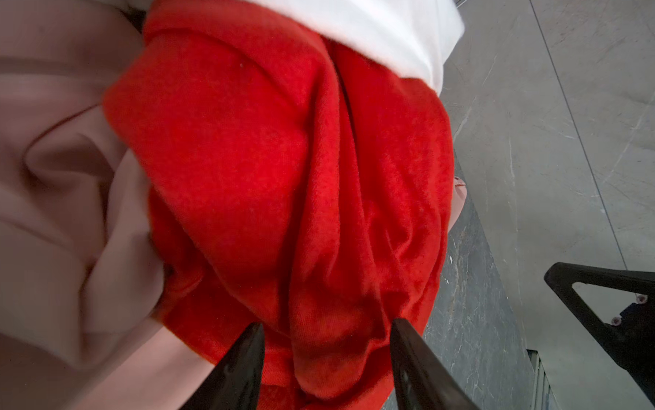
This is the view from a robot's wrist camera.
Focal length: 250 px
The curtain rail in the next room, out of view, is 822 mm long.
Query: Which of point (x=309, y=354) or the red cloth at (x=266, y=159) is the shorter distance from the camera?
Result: the red cloth at (x=266, y=159)
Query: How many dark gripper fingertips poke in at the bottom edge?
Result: Two fingertips.
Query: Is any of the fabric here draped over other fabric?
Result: Yes, some of the fabric lies on top of other fabric.
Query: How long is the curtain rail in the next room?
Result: 822 mm.
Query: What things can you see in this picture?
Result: There is red cloth, pale pink cloth, white cloth, two dark gripper fingertips, a black bracket-like part and grey tiled surfaces.
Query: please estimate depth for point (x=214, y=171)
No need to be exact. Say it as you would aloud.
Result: three inches
